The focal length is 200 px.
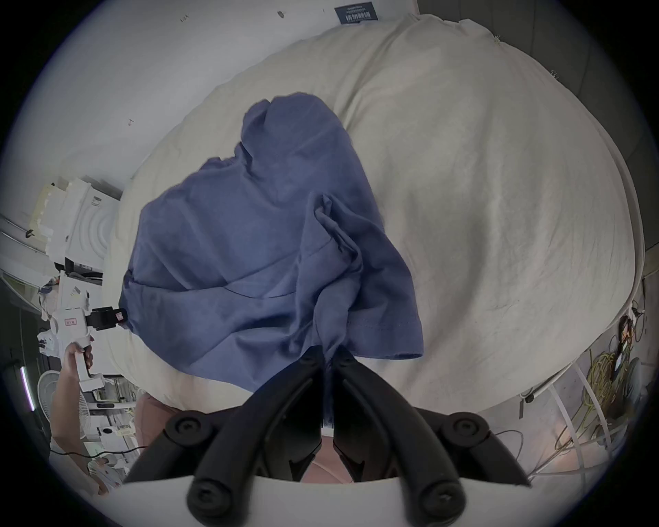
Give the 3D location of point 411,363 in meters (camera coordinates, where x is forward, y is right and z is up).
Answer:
(0.143, 0.069, -0.084)

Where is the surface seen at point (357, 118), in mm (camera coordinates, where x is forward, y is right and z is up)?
(196, 34, 179)

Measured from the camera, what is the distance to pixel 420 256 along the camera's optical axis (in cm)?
15.6

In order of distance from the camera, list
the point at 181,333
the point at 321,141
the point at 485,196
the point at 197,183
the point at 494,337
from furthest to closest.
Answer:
the point at 197,183 > the point at 181,333 > the point at 321,141 > the point at 485,196 > the point at 494,337

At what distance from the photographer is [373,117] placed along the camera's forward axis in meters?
0.19

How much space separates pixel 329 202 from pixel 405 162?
9.2cm

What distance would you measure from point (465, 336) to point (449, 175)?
15.2 centimetres

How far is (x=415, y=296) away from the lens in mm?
143

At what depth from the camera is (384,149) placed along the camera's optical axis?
0.599 ft

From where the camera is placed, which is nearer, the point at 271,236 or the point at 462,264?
the point at 462,264

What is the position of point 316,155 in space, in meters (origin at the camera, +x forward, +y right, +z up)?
(0.190, -0.014, 0.118)

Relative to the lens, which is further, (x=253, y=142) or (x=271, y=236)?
(x=253, y=142)

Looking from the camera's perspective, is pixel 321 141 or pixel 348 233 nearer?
pixel 348 233

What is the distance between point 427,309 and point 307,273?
0.10m

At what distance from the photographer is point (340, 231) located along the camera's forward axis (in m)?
0.16

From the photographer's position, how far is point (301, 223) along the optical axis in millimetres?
187

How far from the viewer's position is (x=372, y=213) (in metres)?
0.17

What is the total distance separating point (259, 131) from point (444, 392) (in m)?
0.37

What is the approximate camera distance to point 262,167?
0.695 ft

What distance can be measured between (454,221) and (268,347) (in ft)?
0.68

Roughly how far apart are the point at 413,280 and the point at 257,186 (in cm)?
19.8

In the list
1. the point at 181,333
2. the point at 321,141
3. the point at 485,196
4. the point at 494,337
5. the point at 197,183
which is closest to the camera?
the point at 494,337

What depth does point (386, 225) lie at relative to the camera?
169 millimetres
